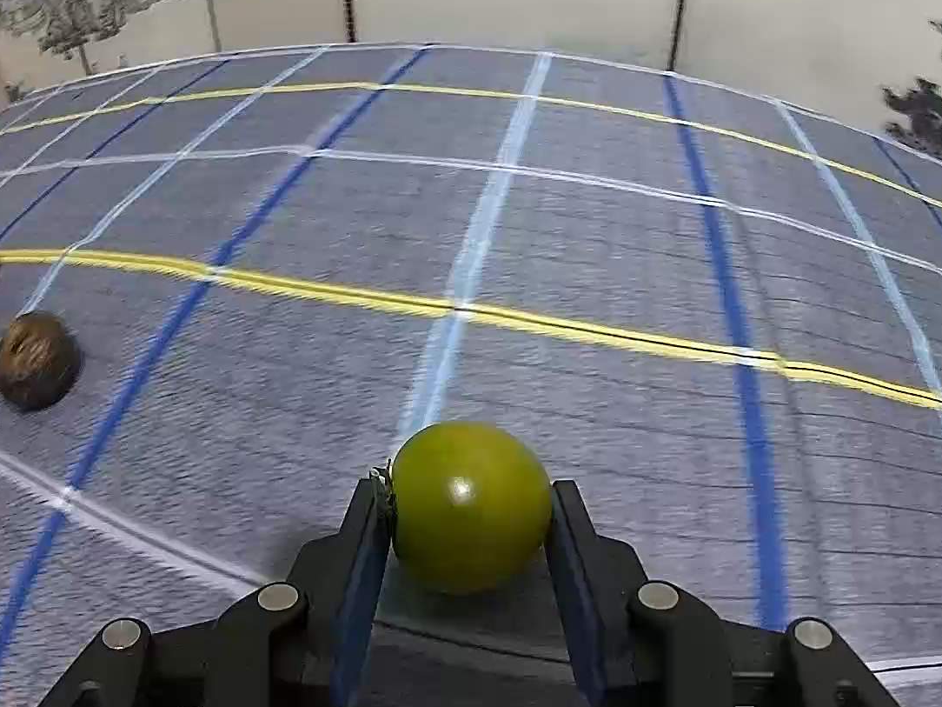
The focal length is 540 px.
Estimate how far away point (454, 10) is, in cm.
67.2
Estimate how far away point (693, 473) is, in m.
0.14
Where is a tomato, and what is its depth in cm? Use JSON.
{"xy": [470, 490], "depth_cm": 9.9}
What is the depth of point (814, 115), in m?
0.36
